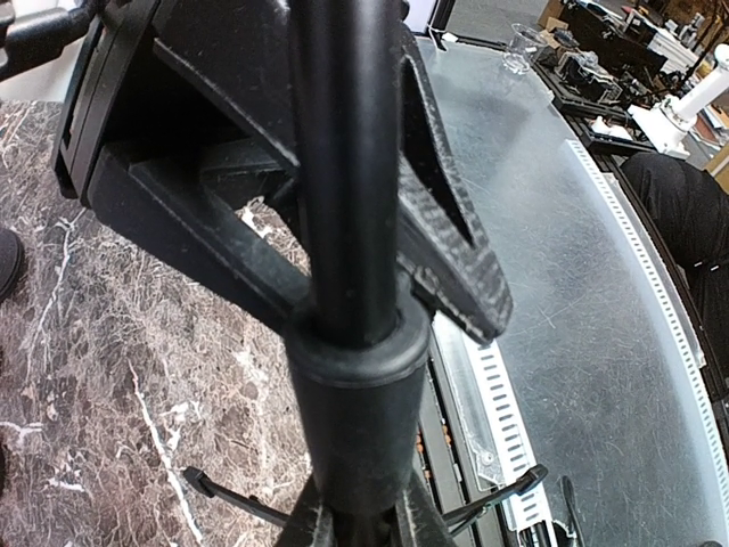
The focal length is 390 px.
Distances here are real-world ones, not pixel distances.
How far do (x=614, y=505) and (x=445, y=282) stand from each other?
45.4 centimetres

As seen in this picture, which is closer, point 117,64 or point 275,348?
point 117,64

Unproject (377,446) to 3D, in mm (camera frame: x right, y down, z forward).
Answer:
(3, 26, 55)

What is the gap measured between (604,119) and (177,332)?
0.91 metres

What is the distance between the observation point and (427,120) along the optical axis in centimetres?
8.0

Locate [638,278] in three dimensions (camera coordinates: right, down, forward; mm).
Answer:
(438, 5, 496)

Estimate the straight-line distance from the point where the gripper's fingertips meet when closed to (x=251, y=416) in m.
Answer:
0.26

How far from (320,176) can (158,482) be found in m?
0.34

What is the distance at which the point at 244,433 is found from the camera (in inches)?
12.23

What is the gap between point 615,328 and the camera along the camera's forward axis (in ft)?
1.44

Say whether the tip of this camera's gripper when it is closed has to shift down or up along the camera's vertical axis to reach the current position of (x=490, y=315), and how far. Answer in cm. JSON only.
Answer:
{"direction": "up", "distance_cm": 4.7}

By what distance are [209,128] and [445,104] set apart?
60.7 centimetres

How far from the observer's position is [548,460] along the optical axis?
339 mm

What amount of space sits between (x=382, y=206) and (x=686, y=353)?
66.5 cm

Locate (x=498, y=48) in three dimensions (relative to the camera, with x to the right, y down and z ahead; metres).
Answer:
(0.342, -0.542, 0.785)

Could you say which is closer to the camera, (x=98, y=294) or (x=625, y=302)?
(x=98, y=294)

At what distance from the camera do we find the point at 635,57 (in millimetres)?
2499

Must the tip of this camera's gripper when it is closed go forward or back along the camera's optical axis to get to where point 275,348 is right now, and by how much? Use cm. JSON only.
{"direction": "forward", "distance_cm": 26.2}

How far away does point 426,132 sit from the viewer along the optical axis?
8.0 cm

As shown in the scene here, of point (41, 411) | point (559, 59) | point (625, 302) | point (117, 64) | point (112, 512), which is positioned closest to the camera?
point (117, 64)

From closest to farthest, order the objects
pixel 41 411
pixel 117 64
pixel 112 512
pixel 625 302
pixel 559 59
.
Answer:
pixel 117 64
pixel 112 512
pixel 41 411
pixel 625 302
pixel 559 59

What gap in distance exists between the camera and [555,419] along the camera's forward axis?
1.188 ft

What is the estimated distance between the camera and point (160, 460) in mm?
283

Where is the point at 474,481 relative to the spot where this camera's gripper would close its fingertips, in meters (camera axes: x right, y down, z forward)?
(0.109, 0.139, 0.228)

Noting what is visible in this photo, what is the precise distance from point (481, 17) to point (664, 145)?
2.68 metres

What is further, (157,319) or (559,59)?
(559,59)

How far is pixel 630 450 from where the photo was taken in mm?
355
